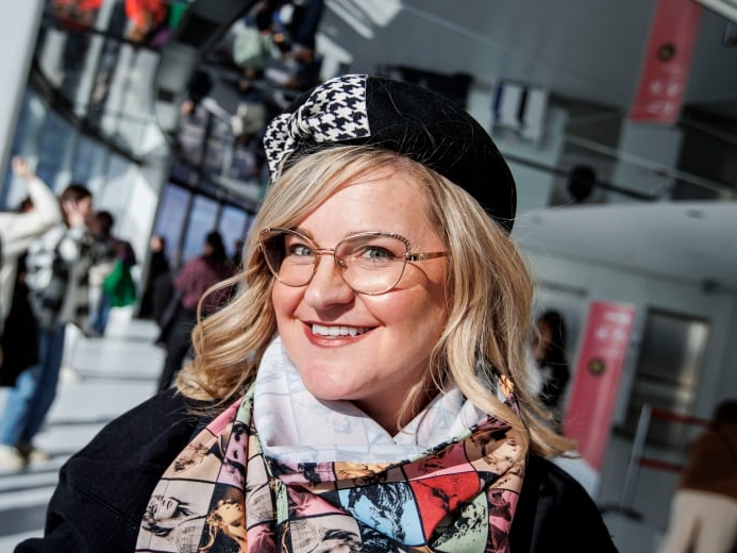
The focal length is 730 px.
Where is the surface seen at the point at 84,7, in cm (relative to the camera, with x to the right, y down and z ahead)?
(-154, -146, 395)

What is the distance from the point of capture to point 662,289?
1671 cm

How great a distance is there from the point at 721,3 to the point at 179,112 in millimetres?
2837

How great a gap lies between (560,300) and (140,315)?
13362mm

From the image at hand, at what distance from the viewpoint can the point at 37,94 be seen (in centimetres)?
481

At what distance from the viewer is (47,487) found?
14.2 ft

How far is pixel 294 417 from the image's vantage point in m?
1.28

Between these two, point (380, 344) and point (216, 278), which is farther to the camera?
point (216, 278)

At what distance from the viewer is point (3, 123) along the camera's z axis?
69.8 inches

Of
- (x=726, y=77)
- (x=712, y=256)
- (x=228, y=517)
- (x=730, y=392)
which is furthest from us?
(x=730, y=392)

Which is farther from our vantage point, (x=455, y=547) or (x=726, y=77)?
(x=726, y=77)

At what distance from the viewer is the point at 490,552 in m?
1.17

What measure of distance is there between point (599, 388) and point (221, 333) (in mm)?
5143

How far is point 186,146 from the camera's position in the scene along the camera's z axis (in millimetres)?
4110

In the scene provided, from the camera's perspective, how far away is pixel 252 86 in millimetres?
3605

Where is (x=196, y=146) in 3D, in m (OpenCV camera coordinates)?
(-0.96, -0.73, 4.07)

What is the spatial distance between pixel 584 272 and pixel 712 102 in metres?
9.86

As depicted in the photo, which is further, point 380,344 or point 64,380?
point 64,380

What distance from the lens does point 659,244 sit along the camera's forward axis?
1243 centimetres

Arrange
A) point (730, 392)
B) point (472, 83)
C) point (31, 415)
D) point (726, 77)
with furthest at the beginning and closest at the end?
point (730, 392)
point (726, 77)
point (31, 415)
point (472, 83)

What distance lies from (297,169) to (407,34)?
2.53m

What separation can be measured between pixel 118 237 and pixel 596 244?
11.1 meters

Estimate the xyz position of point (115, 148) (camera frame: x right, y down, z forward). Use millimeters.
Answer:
(-1793, -908, 5158)
